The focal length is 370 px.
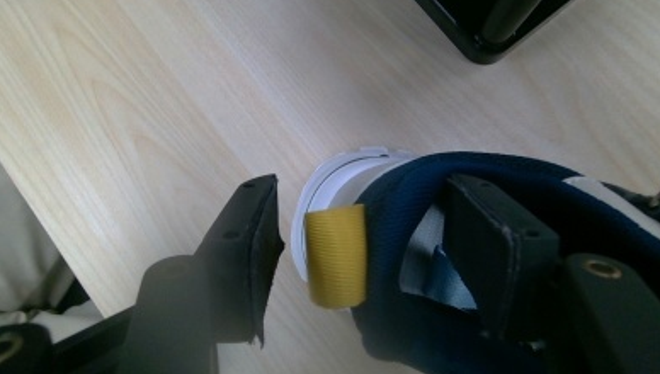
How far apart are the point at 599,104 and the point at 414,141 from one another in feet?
0.30

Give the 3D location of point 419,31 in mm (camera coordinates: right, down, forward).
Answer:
(47, -81, 190)

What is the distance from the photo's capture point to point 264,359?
18.5cm

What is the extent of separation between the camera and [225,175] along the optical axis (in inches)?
7.68

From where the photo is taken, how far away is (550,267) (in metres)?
0.07

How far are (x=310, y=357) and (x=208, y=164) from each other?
11.2cm

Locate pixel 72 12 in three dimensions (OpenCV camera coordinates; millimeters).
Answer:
(-150, -101, 211)

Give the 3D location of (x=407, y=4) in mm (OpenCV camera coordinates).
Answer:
(41, -96, 192)

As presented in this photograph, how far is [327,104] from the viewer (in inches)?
7.57

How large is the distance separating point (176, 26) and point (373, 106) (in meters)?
0.12

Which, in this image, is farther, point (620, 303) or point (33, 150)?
point (33, 150)

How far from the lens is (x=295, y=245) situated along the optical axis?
18.6 cm

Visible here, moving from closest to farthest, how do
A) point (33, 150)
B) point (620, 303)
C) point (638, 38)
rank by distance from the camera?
point (620, 303) → point (638, 38) → point (33, 150)

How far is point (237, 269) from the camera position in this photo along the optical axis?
2.76 inches

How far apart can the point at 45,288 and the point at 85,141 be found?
252 mm

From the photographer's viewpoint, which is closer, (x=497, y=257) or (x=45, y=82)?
(x=497, y=257)

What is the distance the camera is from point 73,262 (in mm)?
198

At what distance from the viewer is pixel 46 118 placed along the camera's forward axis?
20.7cm

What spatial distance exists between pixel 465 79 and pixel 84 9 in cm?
21.8

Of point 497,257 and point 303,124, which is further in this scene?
point 303,124

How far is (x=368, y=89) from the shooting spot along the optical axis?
0.19m

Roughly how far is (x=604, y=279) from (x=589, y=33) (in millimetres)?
175

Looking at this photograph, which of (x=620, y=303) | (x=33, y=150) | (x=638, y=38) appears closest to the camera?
(x=620, y=303)
